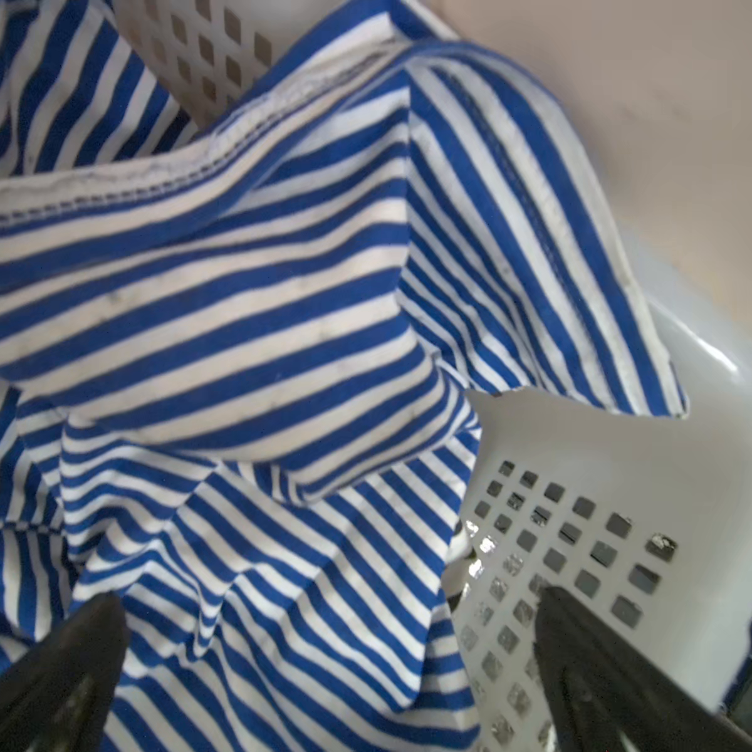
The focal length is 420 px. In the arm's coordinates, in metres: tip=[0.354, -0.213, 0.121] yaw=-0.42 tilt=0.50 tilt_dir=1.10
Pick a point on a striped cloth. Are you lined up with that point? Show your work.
Striped cloth: at (187, 335)
Going straight down, the gripper lands at: (327, 536)
Offset right in the image ≈ -0.030 m
Offset up in the image ≈ 0.057 m
Image right, in the arm's axes = (cos(yaw), sin(yaw)) = (cos(-0.42), sin(-0.42)) = (0.913, -0.408)
Image up, in the arm's axes = (-sin(yaw), cos(yaw)) = (0.408, 0.913)
Move = offset right * image right + offset up * image up = -0.030 * (0.913, -0.408) + 0.057 * (0.408, 0.913) = (-0.004, 0.064) m
Goal = tip + move = (0.354, -0.213) + (-0.004, 0.064) = (0.350, -0.149) m
Distance to move = sqrt((-0.004)^2 + 0.064^2) = 0.064 m
Lined up (within 0.02 m)? 0.064 >= 0.02, so no
